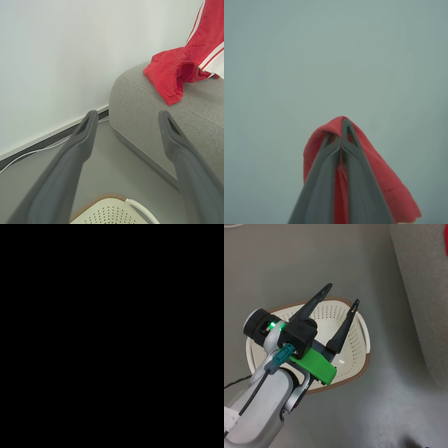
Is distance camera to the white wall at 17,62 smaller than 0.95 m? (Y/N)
Y
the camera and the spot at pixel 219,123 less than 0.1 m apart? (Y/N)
N
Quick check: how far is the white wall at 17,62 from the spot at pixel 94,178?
0.410 m
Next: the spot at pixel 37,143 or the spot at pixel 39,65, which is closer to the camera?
The spot at pixel 39,65
